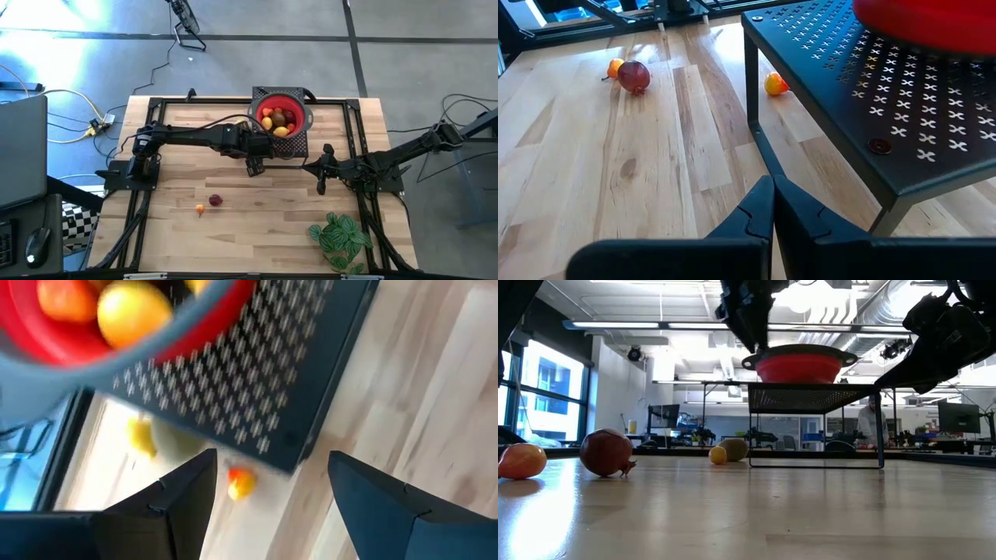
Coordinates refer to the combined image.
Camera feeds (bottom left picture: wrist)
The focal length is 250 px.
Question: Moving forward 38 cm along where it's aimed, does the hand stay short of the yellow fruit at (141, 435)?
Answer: No

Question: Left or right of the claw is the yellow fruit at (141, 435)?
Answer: left

